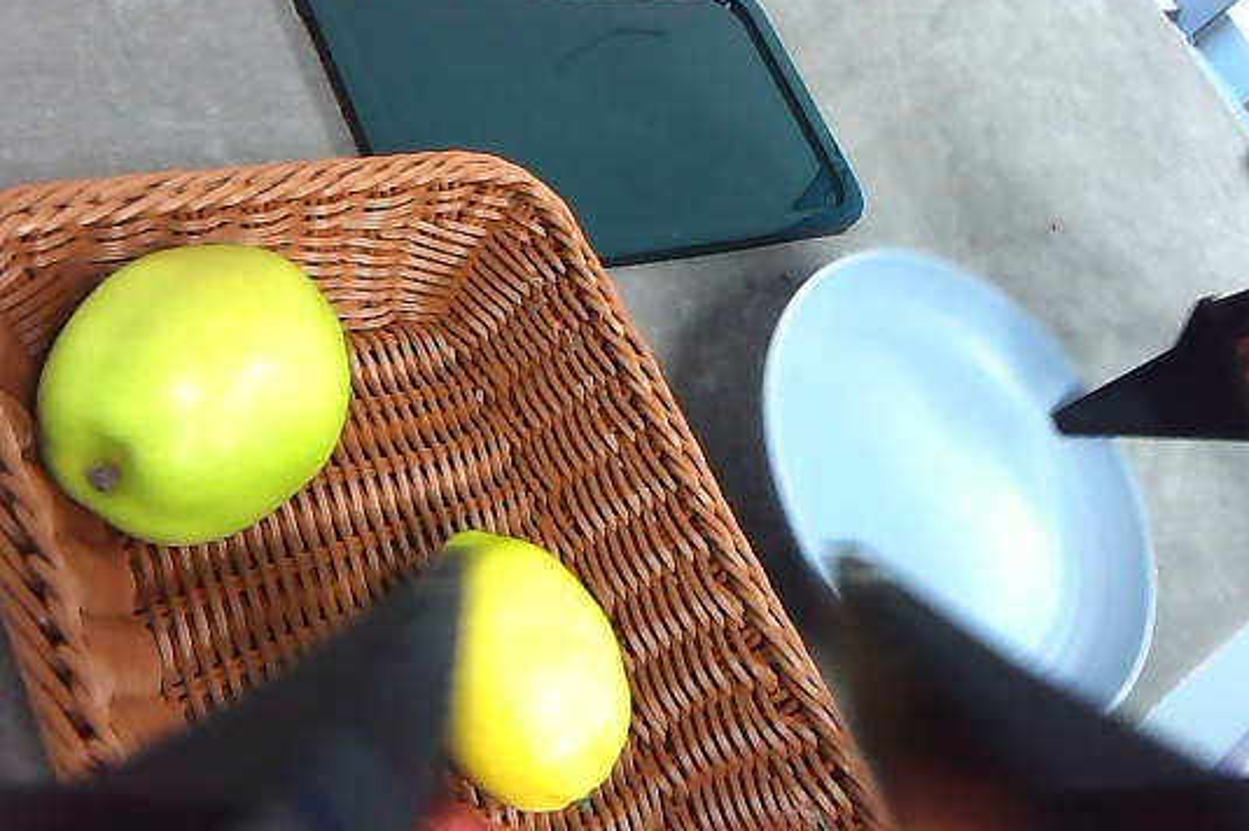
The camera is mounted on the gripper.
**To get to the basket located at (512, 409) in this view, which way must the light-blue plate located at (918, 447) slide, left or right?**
Left

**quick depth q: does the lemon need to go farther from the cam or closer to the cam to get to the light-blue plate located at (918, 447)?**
Farther

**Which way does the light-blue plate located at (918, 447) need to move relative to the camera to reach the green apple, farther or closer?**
Closer

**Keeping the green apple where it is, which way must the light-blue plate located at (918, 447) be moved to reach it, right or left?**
Left

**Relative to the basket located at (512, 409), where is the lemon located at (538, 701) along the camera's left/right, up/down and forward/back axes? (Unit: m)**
Right: 0.020 meters; down: 0.072 meters; back: 0.097 meters

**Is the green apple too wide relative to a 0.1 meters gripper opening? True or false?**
False

